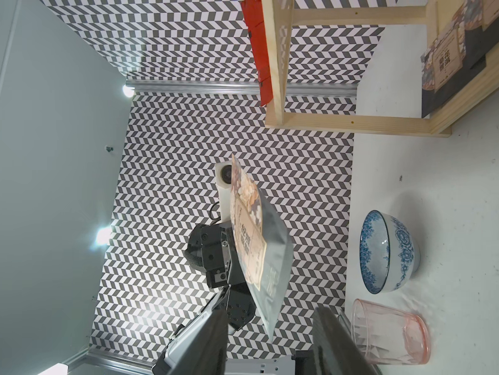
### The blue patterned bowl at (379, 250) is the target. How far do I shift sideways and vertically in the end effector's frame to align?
It's 20.4 centimeters to the right and 14.5 centimeters down in the gripper's frame.

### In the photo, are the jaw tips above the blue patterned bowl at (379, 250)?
No.

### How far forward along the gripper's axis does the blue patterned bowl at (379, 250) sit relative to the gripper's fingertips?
Something like 21.5 centimeters.

